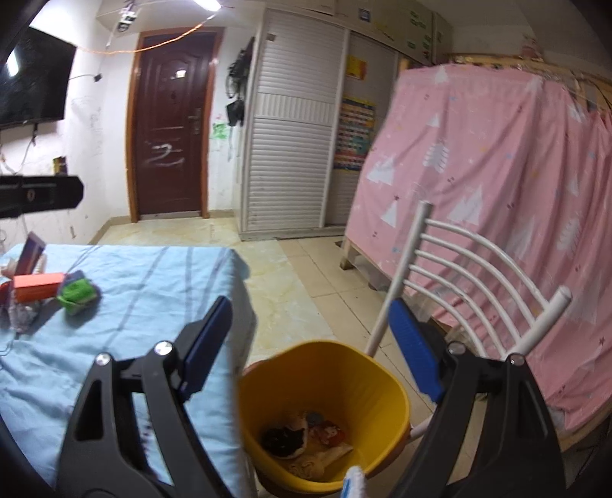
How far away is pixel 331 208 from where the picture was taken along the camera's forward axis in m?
2.243

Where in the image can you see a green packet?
(78, 293)

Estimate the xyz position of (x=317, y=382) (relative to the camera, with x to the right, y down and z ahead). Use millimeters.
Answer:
(14, 265, 386)

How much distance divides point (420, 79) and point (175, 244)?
2213 millimetres

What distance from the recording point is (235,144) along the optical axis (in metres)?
1.903

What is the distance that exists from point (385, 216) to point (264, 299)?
0.874m

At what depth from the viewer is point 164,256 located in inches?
11.96

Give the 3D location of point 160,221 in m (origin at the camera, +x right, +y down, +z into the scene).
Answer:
(-1.567, -0.205, 2.098)

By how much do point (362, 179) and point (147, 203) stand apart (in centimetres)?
215.7

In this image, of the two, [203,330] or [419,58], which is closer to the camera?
[203,330]

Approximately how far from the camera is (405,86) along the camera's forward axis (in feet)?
4.011

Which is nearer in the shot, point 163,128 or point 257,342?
point 257,342

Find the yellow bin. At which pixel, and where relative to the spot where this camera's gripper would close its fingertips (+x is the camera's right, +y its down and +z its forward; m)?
[325,410], offset (0.032, 0.323, 0.279)

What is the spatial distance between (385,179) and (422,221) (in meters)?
0.987

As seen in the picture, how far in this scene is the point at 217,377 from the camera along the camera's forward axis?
0.539 ft

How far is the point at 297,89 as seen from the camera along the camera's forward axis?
1.574m

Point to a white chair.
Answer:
[471, 268]

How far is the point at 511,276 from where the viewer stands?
2.406 ft

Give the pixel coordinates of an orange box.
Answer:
(36, 289)

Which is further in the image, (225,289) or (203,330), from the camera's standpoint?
(225,289)

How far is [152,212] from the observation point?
2.126 metres

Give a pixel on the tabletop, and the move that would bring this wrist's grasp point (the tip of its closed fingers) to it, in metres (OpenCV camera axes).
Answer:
(126, 307), offset (-0.213, 0.039, 0.074)
